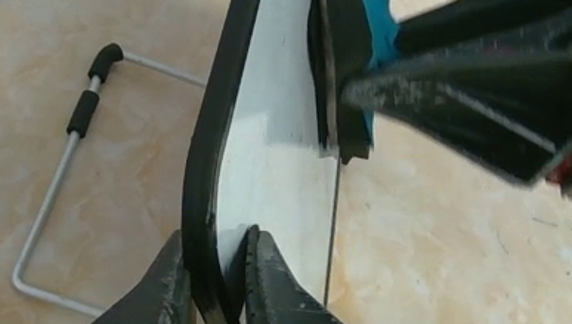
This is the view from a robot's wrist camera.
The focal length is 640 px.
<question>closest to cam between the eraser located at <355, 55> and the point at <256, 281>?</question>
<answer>the point at <256, 281></answer>
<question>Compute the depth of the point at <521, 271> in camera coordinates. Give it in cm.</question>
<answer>43.8 cm</answer>
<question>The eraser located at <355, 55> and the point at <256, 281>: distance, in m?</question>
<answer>0.138 m</answer>
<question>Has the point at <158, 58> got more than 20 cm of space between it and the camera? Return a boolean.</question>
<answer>true</answer>
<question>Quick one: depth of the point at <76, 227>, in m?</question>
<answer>0.300 m</answer>
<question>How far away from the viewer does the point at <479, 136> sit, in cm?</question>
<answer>24.8 cm</answer>
